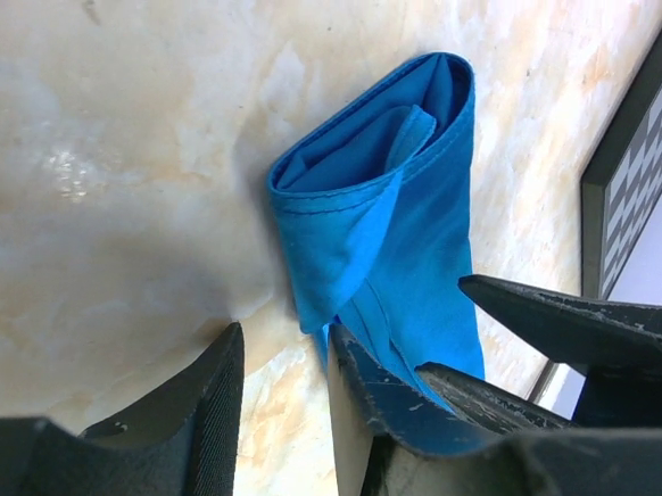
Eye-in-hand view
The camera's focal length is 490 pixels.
### In which direction and by how much should the end effector translate sideways to align with the cloth at pixel column 369, row 181? Round it.
Measured left/right from the fingertips, the cloth at pixel column 369, row 181 sits 0.02m to the right.

### After a 0.041m push forward along its pointing axis, is the end effector still shy of the cloth at pixel column 369, row 181? Reply YES or NO.
NO

